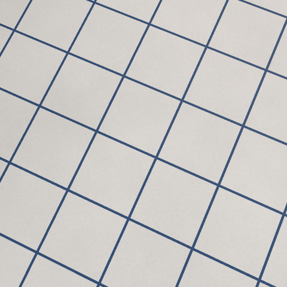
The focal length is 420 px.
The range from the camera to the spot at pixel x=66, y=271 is 138 mm.
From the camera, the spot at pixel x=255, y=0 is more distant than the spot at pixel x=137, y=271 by 25 mm.
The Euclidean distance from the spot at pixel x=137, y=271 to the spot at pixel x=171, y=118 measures 55 mm.
